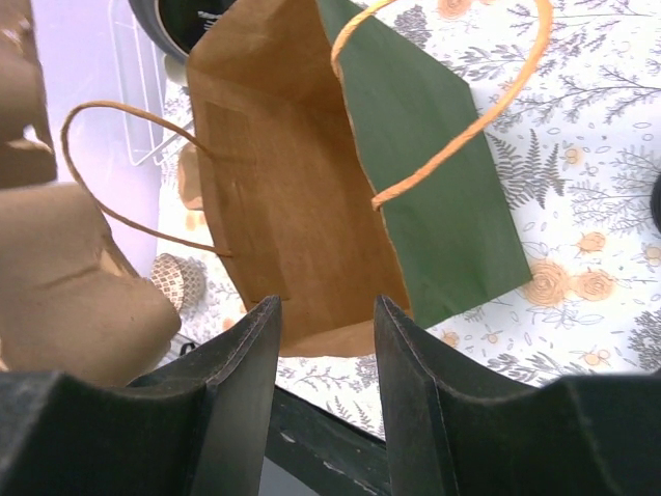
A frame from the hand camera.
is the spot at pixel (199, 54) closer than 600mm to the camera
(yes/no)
yes

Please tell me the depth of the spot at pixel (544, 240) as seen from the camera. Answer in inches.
about 15.4in

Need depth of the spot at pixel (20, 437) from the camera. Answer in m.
about 0.031m

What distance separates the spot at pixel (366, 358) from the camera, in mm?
about 524mm

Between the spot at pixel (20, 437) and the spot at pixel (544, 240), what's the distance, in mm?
about 427mm

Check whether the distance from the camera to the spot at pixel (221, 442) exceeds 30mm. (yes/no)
yes

